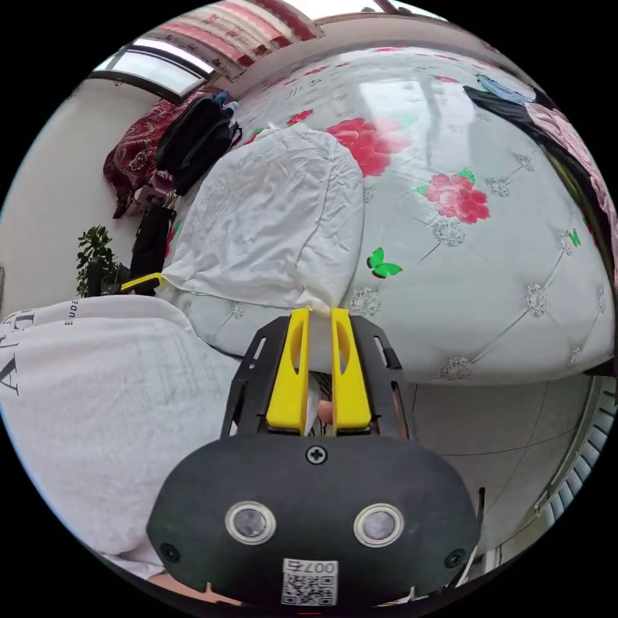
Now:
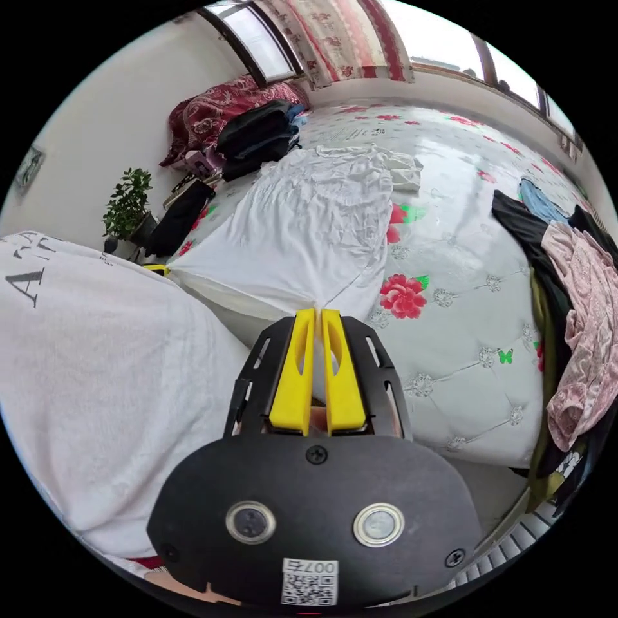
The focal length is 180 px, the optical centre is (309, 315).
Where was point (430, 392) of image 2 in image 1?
[544, 306]
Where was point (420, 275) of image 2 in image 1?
[459, 171]
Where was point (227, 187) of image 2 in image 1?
[185, 199]
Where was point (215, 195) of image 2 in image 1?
[176, 213]
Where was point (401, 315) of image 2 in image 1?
[471, 221]
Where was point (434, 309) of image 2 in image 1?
[498, 203]
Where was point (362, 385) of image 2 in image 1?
on the gripper
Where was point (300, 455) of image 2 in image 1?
on the gripper
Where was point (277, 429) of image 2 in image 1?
on the gripper
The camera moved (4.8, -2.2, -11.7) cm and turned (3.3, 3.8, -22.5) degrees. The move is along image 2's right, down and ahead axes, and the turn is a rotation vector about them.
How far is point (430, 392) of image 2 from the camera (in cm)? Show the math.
Same point in image 1: (544, 306)
Lens distortion: too large to triangulate
Depth: about 21.2 cm
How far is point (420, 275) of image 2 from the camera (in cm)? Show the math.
Same point in image 1: (459, 171)
Lens distortion: too large to triangulate
Depth: about 27.9 cm
